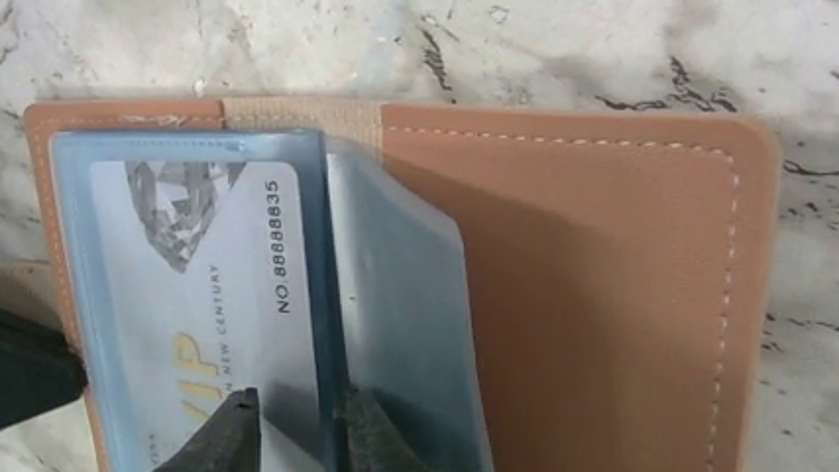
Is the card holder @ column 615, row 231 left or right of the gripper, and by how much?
Right: 1.9 in.

